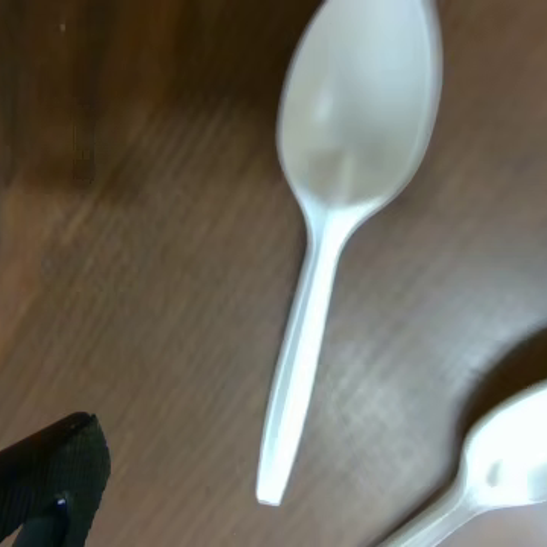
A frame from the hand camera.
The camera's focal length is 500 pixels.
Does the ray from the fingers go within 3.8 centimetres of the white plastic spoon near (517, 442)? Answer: No
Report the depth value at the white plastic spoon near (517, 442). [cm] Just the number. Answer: 15.6
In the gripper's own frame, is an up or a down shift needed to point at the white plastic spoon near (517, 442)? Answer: down
